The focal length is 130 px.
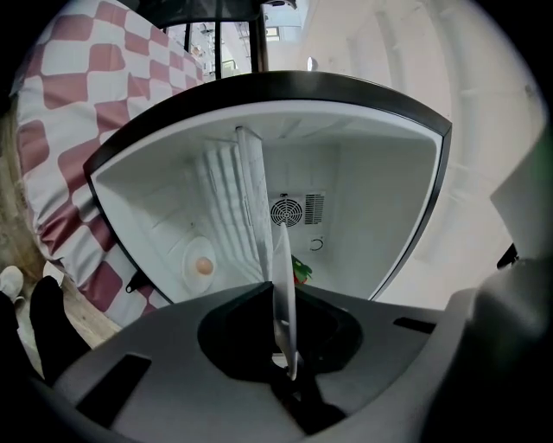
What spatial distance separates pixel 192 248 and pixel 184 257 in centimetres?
3.2

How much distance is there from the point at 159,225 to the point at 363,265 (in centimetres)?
41.0

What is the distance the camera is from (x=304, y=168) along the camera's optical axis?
278 mm

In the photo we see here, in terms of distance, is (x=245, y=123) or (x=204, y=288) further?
(x=204, y=288)

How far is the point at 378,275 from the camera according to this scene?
176mm

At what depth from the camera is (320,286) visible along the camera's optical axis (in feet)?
1.046

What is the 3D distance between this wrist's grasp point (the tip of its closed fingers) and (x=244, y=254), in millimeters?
331

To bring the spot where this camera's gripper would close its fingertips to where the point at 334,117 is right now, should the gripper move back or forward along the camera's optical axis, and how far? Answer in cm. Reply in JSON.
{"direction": "back", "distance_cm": 3.5}

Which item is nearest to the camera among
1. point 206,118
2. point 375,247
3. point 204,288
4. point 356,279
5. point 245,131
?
point 206,118

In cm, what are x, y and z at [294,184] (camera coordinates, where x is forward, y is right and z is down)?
(29.8, 4.3, -8.1)

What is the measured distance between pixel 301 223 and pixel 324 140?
21.2 cm

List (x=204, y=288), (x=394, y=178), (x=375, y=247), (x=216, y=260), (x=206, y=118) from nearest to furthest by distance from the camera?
(x=206, y=118), (x=394, y=178), (x=375, y=247), (x=204, y=288), (x=216, y=260)

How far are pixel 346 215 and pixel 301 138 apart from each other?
197mm

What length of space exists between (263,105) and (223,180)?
260mm

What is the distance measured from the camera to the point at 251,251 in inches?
16.02

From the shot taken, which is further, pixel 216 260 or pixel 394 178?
pixel 216 260

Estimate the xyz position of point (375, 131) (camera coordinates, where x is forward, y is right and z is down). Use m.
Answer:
(0.105, 0.108, -0.095)

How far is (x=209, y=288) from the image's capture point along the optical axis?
1.101ft

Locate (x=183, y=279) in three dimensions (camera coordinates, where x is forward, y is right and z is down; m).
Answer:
(0.257, -0.219, 0.142)

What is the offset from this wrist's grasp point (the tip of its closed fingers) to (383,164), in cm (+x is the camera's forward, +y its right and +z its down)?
(4.1, 14.9, -13.3)

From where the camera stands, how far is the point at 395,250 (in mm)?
143

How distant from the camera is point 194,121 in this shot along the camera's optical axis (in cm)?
6.8

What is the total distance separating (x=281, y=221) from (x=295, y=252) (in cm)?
13.4

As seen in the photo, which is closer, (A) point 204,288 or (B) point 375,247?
(B) point 375,247

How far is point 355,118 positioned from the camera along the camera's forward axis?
72 mm

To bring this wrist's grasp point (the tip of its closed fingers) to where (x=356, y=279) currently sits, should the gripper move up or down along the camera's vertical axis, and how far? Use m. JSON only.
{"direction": "down", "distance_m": 0.075}

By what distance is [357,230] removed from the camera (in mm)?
237
